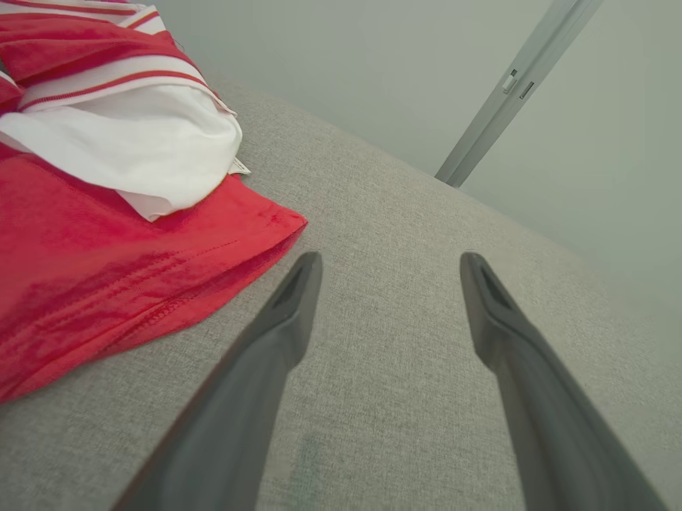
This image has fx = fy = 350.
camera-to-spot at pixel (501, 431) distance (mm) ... 202
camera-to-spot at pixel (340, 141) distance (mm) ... 386
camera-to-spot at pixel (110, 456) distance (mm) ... 138
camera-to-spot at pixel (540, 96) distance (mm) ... 610
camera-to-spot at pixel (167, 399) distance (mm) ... 156
